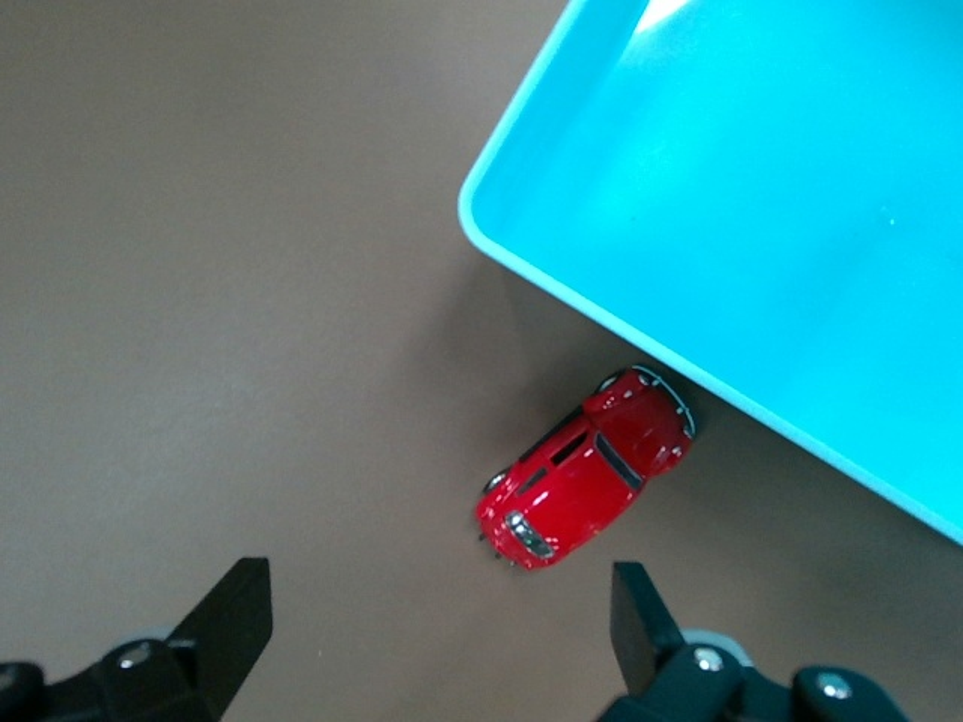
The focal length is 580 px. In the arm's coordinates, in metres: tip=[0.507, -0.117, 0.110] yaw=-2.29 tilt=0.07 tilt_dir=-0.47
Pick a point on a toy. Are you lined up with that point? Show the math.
Toy: pixel (589, 485)
Spot straight below the gripper: (464, 474)
Gap right in the picture ≈ 0.055 m
Gap up in the picture ≈ 0.002 m
Picture right, in the arm's axes = (cos(yaw), sin(yaw)) = (cos(-2.29), sin(-2.29)) = (-0.659, -0.752)
Picture up, in the arm's axes = (-sin(yaw), cos(yaw)) = (0.752, -0.659)
Move = gap right × picture right + gap up × picture up = 0.055 × (-0.659, -0.752) + 0.002 × (0.752, -0.659) = (-0.035, -0.043) m
Goal = tip + move = (0.507, -0.117) + (-0.035, -0.043) = (0.472, -0.160) m
Length of the move = √((-0.035)² + (-0.043)²) = 0.055 m
Lined up (within 0.02 m)? 0.055 ≥ 0.02, so no
